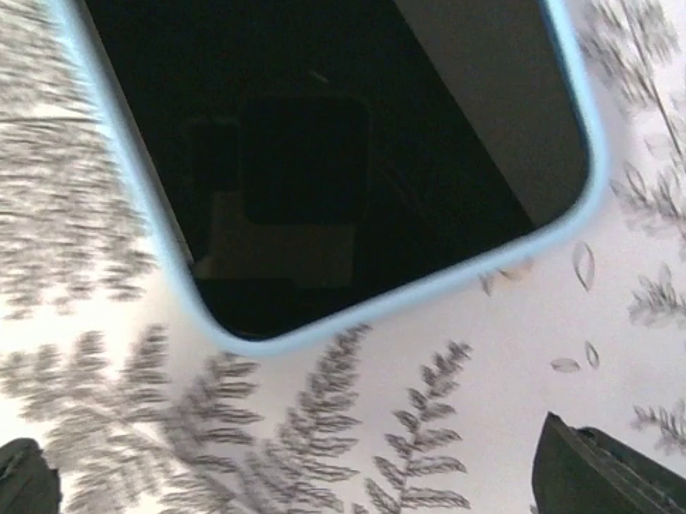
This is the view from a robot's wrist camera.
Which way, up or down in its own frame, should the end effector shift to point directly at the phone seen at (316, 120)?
up
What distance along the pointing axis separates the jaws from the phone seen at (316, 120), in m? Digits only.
0.035
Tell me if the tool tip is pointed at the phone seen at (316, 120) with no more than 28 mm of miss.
No
